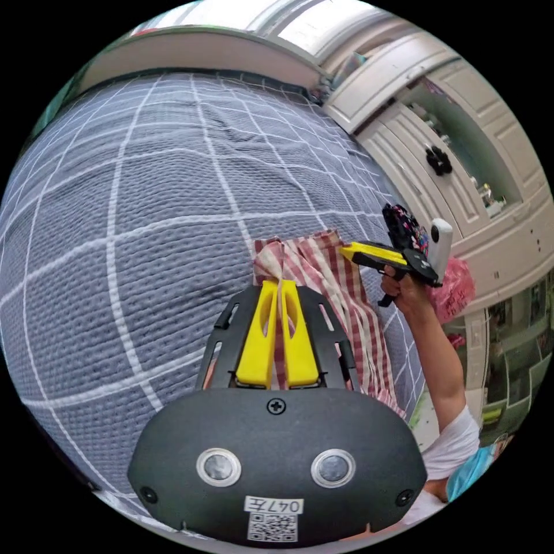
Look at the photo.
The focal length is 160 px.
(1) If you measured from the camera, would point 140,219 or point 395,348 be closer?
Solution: point 140,219
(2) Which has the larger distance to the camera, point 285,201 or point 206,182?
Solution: point 285,201
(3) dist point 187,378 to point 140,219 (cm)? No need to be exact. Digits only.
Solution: 19
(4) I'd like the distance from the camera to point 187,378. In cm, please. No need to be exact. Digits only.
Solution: 13
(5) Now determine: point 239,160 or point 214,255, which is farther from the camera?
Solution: point 239,160
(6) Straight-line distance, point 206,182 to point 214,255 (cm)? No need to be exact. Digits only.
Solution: 13
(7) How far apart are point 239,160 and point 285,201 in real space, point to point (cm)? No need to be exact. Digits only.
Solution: 13
